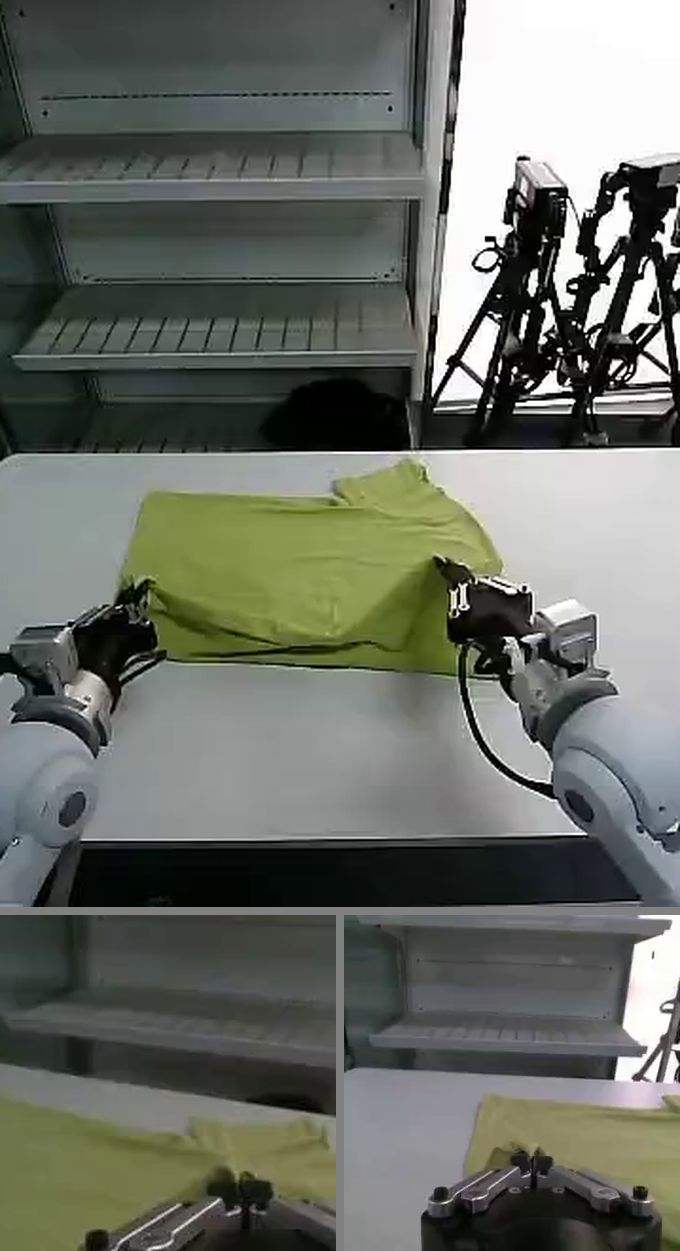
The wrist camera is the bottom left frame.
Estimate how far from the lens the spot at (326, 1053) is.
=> 3.1 feet
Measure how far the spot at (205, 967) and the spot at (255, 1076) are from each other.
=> 1.1 feet
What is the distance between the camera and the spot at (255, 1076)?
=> 4.5 feet
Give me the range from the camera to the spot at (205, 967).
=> 4.5 feet
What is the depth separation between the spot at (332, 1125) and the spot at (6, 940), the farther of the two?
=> 2.4 feet
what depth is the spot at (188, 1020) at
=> 3.9 feet
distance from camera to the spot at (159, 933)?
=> 4.6 feet
